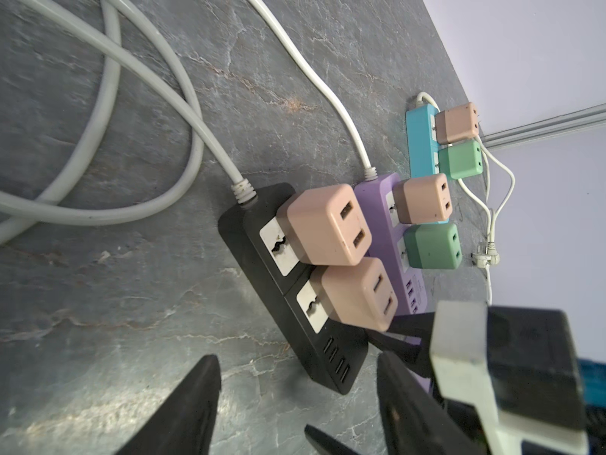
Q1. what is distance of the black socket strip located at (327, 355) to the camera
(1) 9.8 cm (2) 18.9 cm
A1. 2

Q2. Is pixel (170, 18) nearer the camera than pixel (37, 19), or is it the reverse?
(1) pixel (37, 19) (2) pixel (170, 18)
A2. 1

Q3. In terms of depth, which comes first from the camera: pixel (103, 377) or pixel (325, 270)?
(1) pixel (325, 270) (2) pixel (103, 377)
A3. 2

